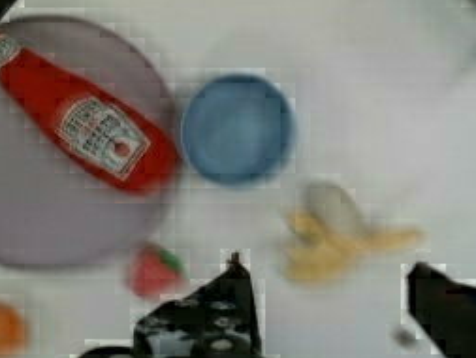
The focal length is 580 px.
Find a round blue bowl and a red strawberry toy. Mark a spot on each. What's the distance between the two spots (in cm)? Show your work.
Round blue bowl: at (236, 129), depth ≈ 56.0 cm
Red strawberry toy: at (155, 272), depth ≈ 55.0 cm
Offset in the image plane ≈ 15.7 cm
Depth offset = 56.0 - 55.0 = 1.0 cm
Total distance = √(offset in the image plane² + depth offset²) = √(15.7² + 1.0²) = 15.7 cm
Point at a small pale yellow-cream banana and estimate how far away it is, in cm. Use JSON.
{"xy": [339, 236], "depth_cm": 55.8}
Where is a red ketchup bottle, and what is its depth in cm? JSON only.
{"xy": [72, 112], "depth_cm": 53.2}
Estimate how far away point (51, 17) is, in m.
0.569
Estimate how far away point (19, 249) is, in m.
0.567
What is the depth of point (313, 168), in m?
0.572
